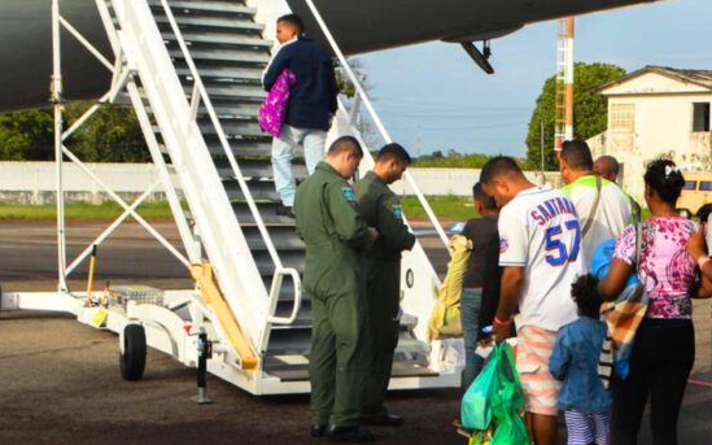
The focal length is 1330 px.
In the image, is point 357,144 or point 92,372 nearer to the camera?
point 357,144

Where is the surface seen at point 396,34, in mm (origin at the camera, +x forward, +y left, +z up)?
(15673, -472, 2213)

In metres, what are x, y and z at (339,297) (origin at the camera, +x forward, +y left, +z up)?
(8.83, 0.11, -0.50)

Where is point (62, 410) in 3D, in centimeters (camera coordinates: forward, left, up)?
(979, 218, -140)

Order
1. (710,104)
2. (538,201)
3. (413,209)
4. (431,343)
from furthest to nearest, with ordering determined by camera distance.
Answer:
(710,104) > (413,209) > (431,343) > (538,201)

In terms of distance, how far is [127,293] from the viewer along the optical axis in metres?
13.6

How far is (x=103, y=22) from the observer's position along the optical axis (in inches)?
538

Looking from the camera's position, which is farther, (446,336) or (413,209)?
(413,209)

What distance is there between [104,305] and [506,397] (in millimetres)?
6853

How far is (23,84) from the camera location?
14330 millimetres

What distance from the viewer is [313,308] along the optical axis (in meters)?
9.04

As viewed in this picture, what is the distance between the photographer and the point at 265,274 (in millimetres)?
10851

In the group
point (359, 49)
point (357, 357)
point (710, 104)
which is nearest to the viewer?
point (357, 357)

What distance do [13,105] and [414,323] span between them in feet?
20.2

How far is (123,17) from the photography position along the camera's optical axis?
41.0 ft

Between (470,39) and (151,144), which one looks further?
(470,39)

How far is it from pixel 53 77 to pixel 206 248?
10.6 feet

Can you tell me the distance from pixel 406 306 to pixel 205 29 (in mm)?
3725

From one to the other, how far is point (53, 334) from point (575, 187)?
7.38m

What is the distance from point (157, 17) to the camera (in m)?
13.2

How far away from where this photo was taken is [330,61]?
37.2 ft

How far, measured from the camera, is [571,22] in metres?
58.2

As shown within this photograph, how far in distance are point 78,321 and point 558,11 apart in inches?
264
